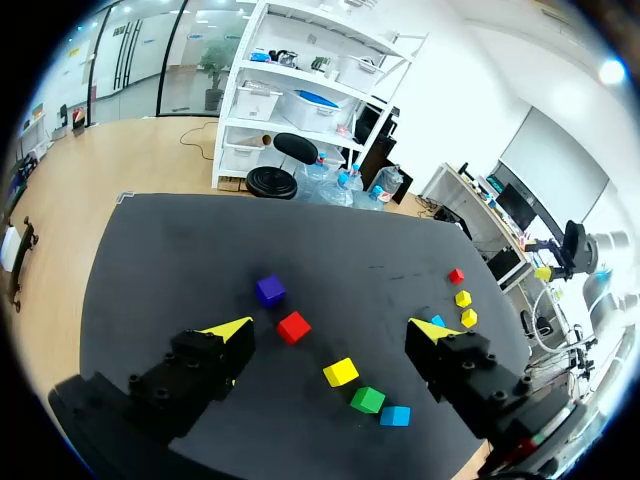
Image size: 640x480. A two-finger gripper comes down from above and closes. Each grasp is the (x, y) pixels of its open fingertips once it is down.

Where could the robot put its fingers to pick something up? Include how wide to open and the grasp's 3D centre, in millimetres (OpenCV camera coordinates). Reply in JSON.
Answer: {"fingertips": [[255, 278], [281, 311]], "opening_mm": 63, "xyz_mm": [-88, 72, 285]}

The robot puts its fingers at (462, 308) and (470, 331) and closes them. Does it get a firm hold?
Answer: Yes

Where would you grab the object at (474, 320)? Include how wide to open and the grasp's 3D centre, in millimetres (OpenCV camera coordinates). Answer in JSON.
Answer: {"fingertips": [[464, 307], [467, 333]], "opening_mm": 78, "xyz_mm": [340, 190, 420]}

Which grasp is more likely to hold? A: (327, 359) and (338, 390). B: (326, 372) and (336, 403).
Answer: A

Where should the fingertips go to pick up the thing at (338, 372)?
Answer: [[333, 392], [340, 355]]

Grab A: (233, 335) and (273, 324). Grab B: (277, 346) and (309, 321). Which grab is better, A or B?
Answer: B

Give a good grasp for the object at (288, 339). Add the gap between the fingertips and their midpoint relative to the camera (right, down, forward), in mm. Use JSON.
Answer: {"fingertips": [[279, 316], [304, 345]], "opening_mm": 52, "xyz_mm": [-52, 116, 264]}

